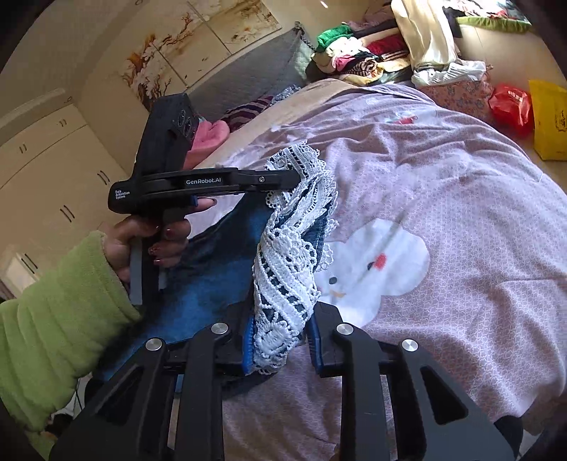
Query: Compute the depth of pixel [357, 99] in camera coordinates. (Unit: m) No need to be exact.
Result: Around 0.46 m.
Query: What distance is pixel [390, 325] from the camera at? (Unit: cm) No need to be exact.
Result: Around 12 cm.
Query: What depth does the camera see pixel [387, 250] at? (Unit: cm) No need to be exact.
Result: Around 16 cm.
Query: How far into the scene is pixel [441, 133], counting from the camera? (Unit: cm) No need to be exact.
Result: Around 20 cm.
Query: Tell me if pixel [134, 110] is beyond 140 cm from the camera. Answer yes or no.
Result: Yes.
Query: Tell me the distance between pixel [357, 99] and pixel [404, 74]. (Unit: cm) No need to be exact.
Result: Around 117 cm.
